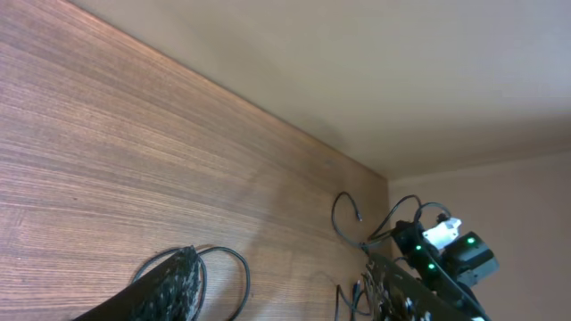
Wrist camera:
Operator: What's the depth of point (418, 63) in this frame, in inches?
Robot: 18.9 in.
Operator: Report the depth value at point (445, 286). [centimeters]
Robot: 46.7 cm.
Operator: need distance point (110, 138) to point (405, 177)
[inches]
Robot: 34.2 in.
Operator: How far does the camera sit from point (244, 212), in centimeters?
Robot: 54.5 cm.
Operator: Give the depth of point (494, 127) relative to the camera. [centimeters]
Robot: 65.3 cm.
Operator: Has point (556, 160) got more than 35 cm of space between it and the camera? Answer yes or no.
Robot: Yes.
